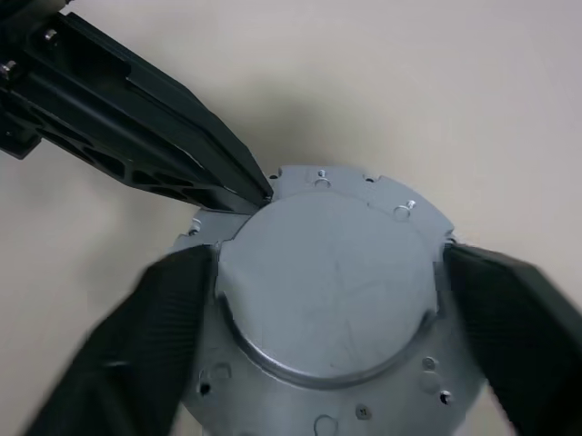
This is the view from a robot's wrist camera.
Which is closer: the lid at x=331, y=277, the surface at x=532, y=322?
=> The surface at x=532, y=322
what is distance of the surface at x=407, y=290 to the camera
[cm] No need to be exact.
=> Around 9 cm
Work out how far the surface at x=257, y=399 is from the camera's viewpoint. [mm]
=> Around 76 mm
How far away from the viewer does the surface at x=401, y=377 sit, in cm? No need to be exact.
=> Around 8 cm
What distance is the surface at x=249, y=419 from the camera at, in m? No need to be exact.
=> Around 0.07 m
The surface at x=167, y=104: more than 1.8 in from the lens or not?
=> Yes
